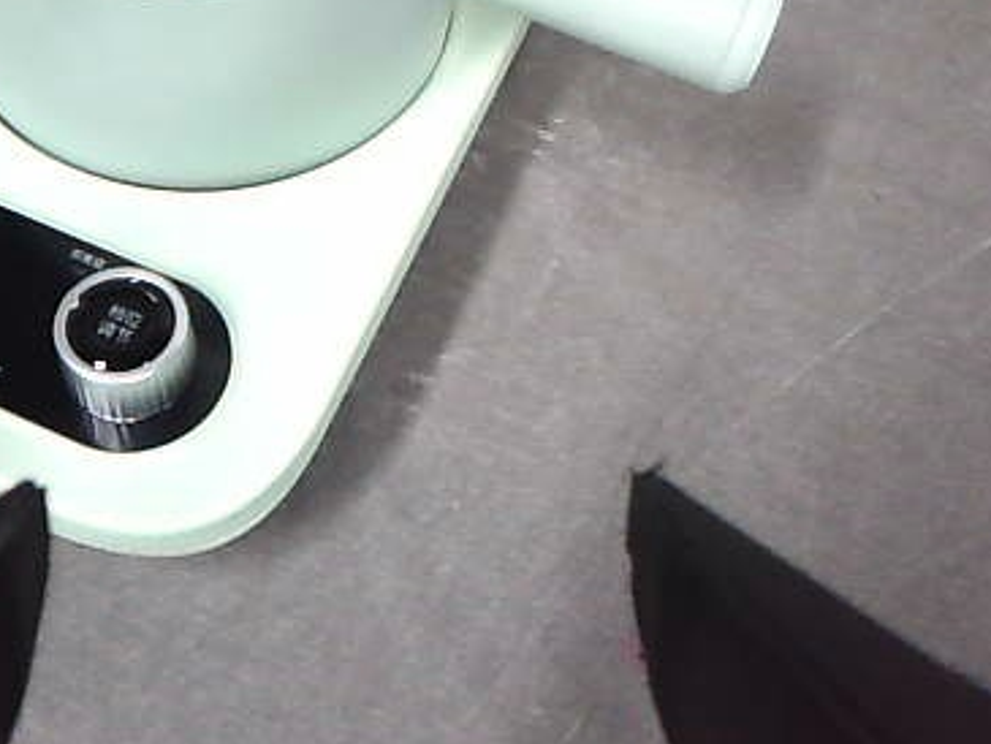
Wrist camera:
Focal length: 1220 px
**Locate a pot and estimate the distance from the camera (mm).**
(183,52), 292 millimeters

